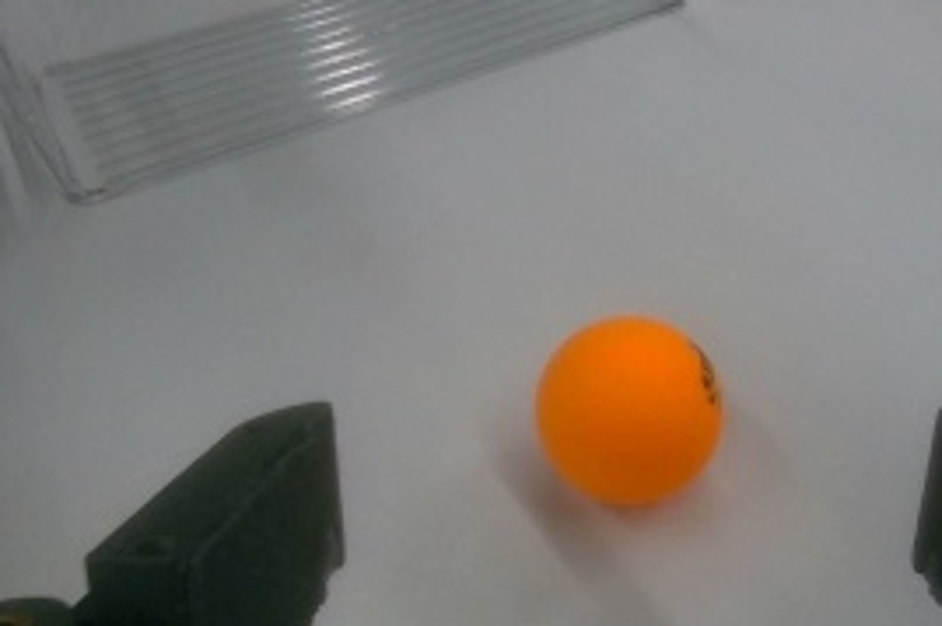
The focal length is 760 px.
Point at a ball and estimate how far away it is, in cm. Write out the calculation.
Position in the image: (628, 407)
Opposite edges: (598, 321), (658, 501)
Span in pixels = sqrt((658 - 598)^2 + (501 - 321)^2) = 190 px
True span ≈ 3.9 cm
Distance = focal length * true span / span in pixels = 760 * 3.9 / 190 = 15.6 cm
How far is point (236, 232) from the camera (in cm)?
23.5
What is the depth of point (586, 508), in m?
0.177
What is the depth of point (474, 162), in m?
0.256
